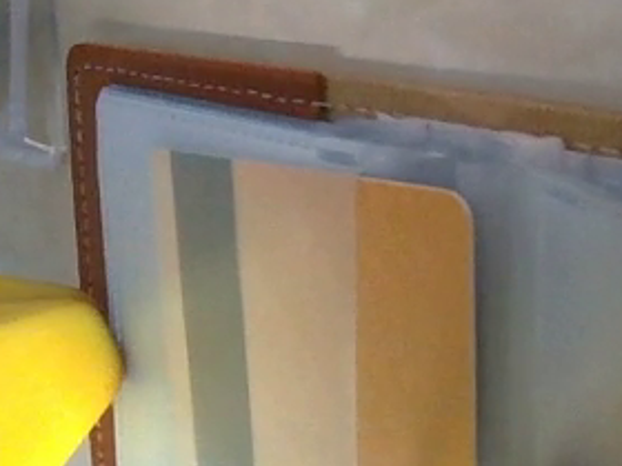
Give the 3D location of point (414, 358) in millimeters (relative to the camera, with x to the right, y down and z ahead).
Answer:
(12, 14, 97)

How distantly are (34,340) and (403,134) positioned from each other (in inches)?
2.50

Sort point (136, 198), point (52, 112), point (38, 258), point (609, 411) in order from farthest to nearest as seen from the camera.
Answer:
point (38, 258) → point (52, 112) → point (136, 198) → point (609, 411)

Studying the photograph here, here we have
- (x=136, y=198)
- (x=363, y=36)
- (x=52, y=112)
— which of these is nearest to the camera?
(x=363, y=36)

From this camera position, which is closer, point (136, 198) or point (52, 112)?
point (136, 198)

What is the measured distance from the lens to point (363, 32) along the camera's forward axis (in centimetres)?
10.1

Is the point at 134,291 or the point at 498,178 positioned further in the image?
the point at 134,291

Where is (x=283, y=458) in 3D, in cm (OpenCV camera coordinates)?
(-0.3, 3.0, 12.0)

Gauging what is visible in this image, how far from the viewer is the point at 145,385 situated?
144mm

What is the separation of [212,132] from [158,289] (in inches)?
1.14

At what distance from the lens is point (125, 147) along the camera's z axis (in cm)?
13.3

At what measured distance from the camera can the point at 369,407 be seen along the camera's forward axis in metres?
0.104

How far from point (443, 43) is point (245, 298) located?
45 millimetres

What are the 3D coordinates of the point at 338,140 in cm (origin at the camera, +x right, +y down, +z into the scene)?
(0.3, -1.1, 10.2)

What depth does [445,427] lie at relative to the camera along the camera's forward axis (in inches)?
3.76

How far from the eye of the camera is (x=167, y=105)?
124mm

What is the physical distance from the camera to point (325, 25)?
0.106 m

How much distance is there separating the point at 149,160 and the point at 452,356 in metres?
0.058

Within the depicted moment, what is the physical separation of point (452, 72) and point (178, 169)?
0.047 m

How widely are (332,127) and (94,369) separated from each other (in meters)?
0.058

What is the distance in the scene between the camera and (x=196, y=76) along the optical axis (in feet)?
0.406

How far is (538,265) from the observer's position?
85 millimetres

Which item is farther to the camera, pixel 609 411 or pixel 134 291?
pixel 134 291
